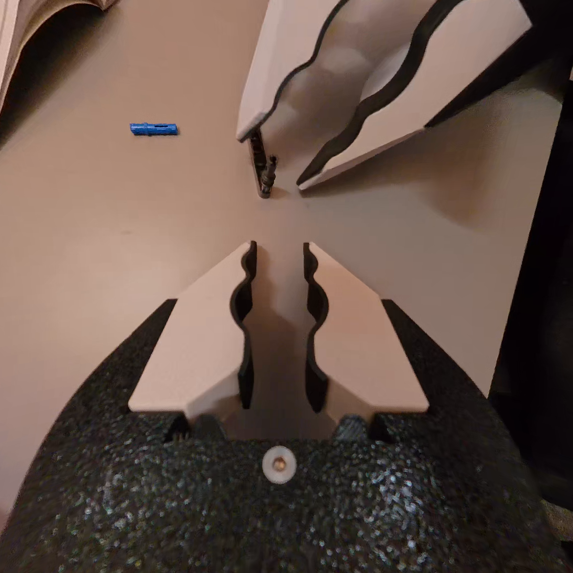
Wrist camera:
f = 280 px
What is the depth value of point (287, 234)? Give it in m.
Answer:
Approx. 0.164 meters.
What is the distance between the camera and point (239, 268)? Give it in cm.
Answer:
Approx. 11.1 centimeters.
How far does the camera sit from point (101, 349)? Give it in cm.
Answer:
Approx. 14.1 centimeters.
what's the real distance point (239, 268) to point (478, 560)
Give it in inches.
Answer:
Approx. 3.8 inches.
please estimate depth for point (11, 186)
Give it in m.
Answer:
Approx. 0.136 meters.
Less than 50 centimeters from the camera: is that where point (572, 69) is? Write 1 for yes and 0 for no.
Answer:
1
